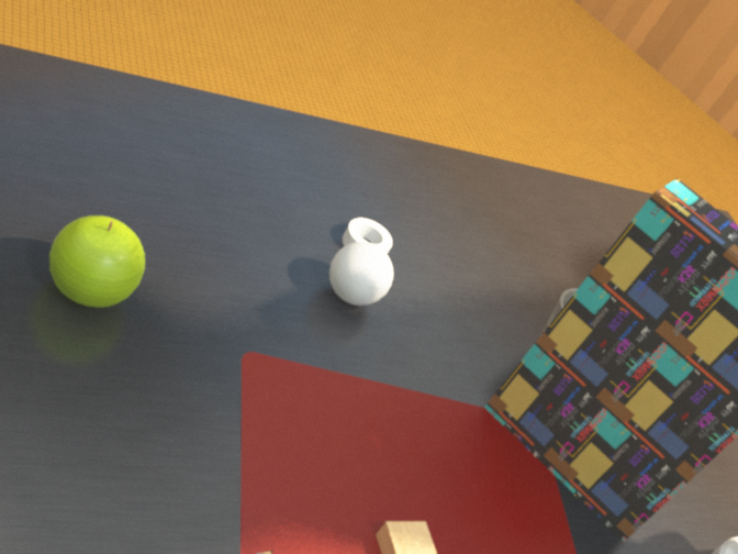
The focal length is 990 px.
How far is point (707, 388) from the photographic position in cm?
86.9

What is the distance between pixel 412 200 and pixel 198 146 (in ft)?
0.92

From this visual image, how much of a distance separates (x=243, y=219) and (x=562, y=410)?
39.4 cm

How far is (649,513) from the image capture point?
941mm

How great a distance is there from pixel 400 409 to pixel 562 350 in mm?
166

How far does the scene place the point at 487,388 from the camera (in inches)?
41.18

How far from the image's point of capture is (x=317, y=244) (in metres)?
1.10

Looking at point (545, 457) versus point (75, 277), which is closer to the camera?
point (75, 277)

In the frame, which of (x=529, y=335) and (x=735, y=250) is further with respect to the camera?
(x=529, y=335)

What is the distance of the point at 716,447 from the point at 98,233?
57.4 centimetres

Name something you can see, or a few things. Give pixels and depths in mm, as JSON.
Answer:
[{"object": "ball", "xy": [360, 273], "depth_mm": 1005}, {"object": "box", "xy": [662, 358], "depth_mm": 886}]

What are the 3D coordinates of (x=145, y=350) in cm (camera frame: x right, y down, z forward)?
(-20.0, 6.5, 87.9)

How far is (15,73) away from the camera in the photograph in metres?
1.09

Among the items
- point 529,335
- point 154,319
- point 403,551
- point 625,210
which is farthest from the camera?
point 625,210

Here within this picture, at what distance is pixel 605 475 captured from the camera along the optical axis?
3.142ft

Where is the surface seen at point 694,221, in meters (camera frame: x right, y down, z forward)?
(0.273, -0.046, 0.835)

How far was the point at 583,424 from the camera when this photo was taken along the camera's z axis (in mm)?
956

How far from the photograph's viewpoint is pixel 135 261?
0.86 m
